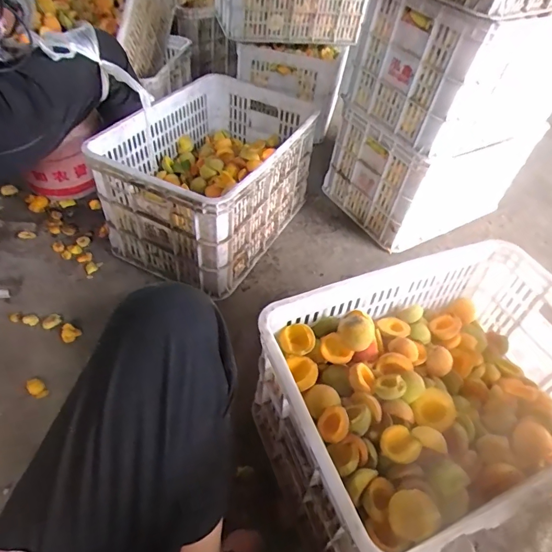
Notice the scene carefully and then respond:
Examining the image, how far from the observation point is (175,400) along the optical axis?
0.382m

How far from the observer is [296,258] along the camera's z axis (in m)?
1.154

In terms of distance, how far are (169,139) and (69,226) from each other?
34.4 centimetres

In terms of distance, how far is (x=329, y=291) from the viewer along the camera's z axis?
0.627 m

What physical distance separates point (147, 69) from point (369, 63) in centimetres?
72.6

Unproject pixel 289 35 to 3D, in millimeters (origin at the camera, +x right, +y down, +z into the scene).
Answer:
(44, -798, 1343)

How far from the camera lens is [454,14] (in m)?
0.726

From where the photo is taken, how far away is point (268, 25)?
4.271ft

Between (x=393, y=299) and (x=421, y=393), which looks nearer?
(x=421, y=393)

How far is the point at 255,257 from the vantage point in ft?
3.273

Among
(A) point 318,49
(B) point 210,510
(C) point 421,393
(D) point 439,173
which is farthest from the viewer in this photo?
(A) point 318,49

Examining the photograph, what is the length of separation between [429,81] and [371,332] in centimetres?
55.6

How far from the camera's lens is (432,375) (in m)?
0.640

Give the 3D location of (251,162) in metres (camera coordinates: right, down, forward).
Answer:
(-0.060, -0.276, 0.980)

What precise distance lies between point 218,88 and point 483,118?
677mm

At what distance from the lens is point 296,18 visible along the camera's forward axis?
130.4 centimetres

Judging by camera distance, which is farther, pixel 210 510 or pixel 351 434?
pixel 351 434

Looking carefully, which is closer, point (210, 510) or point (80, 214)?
point (210, 510)

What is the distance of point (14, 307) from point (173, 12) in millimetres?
1003

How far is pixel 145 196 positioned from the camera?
823 millimetres

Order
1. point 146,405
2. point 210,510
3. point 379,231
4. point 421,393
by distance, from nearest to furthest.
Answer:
1. point 146,405
2. point 210,510
3. point 421,393
4. point 379,231

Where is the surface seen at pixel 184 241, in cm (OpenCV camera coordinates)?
(-19.4, -7.3, 85.6)

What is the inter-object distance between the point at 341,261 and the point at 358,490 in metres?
0.765
